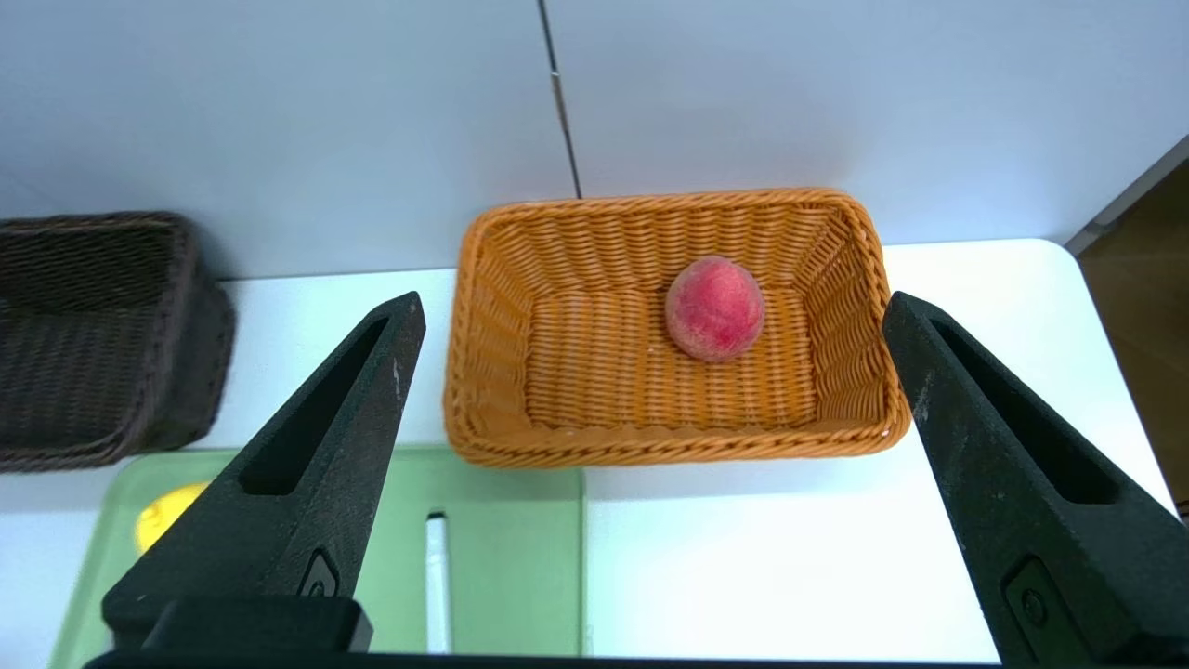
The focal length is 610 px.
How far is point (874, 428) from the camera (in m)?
0.361
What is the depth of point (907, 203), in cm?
46.8
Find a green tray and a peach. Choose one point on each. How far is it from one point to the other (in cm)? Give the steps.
Green tray: at (514, 507), depth: about 44.8 cm
Peach: at (716, 298), depth: about 41.6 cm
Offset across the image: about 21.0 cm
Depth offset = 44.8 - 41.6 = 3.2 cm
Distance = sqrt(offset across the image^2 + depth offset^2) = sqrt(21.0^2 + 3.2^2) = 21.2 cm
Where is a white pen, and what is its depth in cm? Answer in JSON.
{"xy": [435, 523], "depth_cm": 43.4}
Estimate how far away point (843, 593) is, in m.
0.404
